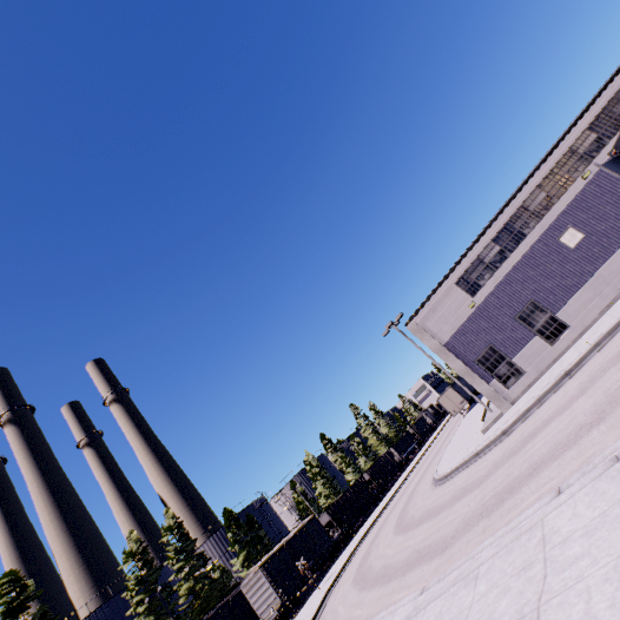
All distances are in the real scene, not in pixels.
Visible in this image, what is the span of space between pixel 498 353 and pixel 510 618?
18548 mm

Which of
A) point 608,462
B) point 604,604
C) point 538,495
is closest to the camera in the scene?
point 604,604

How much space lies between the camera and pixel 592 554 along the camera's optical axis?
5.50m

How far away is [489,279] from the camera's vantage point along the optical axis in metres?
22.6

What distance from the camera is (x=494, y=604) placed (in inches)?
267

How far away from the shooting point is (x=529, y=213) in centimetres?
2175

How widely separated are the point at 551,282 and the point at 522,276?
4.89 feet

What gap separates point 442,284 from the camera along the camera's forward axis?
946 inches

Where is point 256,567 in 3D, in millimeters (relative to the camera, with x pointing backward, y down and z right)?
(-35099, 23260, -4726)

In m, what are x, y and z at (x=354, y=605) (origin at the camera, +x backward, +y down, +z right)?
(-18.01, 13.80, 2.14)

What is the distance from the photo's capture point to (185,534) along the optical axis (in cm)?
4440

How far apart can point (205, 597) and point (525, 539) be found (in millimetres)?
44849

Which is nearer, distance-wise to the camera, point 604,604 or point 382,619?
point 604,604

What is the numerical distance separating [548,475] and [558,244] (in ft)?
51.5

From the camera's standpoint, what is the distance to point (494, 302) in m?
22.5

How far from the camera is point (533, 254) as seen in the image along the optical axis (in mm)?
21511

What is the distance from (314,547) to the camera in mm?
40773

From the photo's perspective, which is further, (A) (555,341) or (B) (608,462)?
(A) (555,341)

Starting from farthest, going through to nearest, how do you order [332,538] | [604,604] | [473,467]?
[332,538], [473,467], [604,604]

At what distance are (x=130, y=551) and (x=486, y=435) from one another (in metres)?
36.2

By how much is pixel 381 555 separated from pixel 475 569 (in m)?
15.9

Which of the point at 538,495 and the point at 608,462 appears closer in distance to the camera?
the point at 608,462

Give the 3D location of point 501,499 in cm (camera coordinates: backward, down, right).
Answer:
(-1181, 594, 607)
